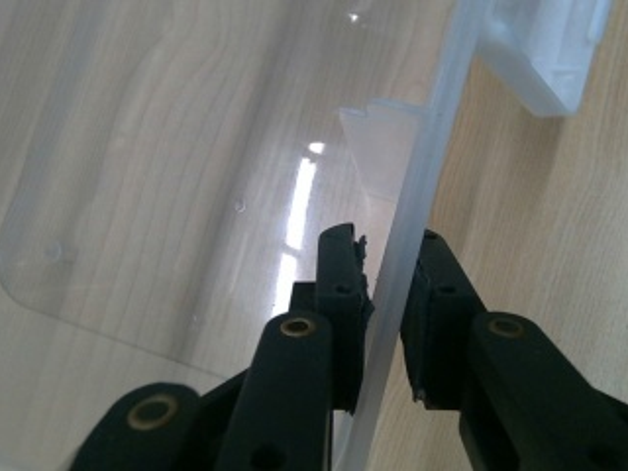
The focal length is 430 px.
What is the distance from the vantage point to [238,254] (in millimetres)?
190

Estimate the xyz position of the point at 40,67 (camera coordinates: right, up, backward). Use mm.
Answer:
(-134, 82, -214)

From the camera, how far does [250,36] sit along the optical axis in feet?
0.652

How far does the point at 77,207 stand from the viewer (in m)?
0.204

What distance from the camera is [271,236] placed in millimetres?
189

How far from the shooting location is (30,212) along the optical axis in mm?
208

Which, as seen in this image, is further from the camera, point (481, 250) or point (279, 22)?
point (279, 22)

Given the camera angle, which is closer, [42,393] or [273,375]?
[273,375]

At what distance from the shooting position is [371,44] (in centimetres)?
19.0

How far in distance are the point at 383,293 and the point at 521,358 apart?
0.094 feet

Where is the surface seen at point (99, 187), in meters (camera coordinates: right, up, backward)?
(-0.100, 0.023, -0.204)

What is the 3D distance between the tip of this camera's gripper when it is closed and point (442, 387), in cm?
4.1

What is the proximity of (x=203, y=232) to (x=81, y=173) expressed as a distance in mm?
67

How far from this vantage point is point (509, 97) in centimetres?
17.7

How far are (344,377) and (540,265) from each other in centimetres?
12.5

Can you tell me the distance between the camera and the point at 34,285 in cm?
20.4

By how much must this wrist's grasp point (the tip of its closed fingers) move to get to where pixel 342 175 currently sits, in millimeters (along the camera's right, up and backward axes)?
(-2, 34, -73)

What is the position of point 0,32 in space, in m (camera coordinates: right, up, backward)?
(-0.156, 0.102, -0.220)

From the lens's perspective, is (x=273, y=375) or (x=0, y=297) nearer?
(x=273, y=375)

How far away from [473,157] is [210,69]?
126 millimetres

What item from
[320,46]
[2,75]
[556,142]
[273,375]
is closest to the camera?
[273,375]

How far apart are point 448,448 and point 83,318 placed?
0.169 meters

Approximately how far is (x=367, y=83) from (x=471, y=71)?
45mm

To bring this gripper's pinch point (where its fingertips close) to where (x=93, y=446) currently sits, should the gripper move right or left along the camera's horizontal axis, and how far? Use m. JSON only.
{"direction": "left", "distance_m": 0.042}

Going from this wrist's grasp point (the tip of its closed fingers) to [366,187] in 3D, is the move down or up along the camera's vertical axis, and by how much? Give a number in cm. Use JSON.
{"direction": "up", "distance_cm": 2.8}

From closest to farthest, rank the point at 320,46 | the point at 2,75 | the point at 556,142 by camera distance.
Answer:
the point at 556,142 < the point at 320,46 < the point at 2,75

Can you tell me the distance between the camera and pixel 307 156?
0.621 ft
